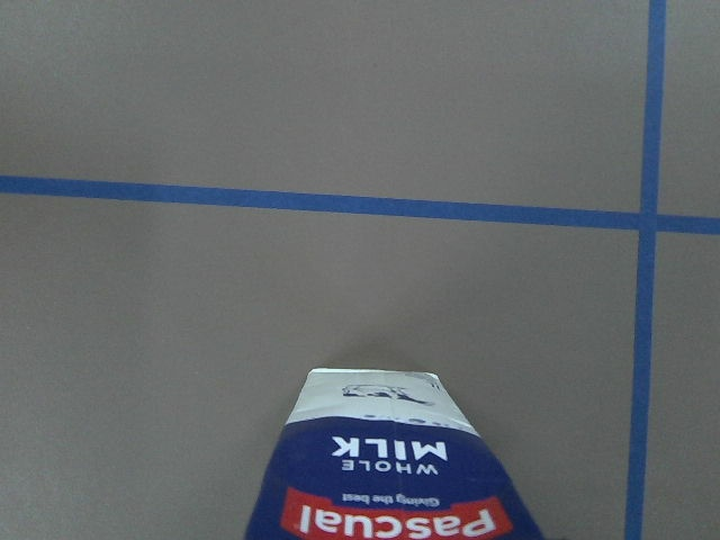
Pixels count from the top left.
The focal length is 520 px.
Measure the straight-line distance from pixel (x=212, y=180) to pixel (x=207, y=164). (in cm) A string stretched from pixel (x=212, y=180) to pixel (x=207, y=164) would measure 0.9 cm.
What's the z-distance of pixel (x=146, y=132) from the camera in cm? From the viewpoint of this photo, pixel (x=146, y=132) is 30.2 cm away.
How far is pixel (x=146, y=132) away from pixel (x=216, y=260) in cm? Between pixel (x=146, y=132) and pixel (x=216, y=260), the distance is 8.4 cm.
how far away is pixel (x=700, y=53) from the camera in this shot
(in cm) Pixel (x=700, y=53) is at a depth of 30.5 cm.
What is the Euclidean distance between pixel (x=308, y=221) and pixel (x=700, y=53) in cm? Taking depth into account, pixel (x=308, y=221) and pixel (x=700, y=53) are 25.0 cm apart.
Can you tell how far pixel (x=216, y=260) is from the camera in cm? The range from the camera to pixel (x=216, y=260) is 30.2 cm.
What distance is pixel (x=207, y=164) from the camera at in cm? From the viewpoint of this photo, pixel (x=207, y=164) is 30.2 cm away.
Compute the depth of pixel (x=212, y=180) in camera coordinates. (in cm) The camera is separated from pixel (x=212, y=180) by 30.2 cm.
